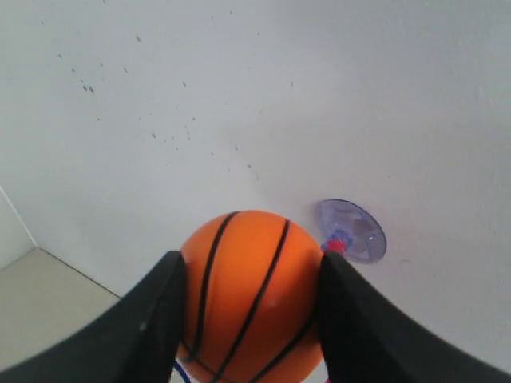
Prompt: What is the Euclidean distance from the gripper fingertips to the orange ball at x=247, y=291?
Response: Measured from the fingertips, the orange ball at x=247, y=291 is 13 mm away.

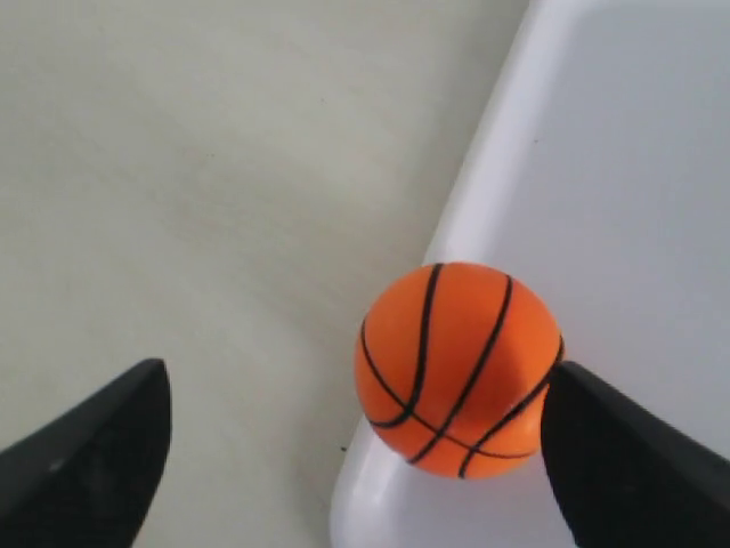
Prompt: What is the Euclidean distance from the gripper fingertips to the orange ball at x=456, y=365?
Response: Measured from the fingertips, the orange ball at x=456, y=365 is 25 mm away.

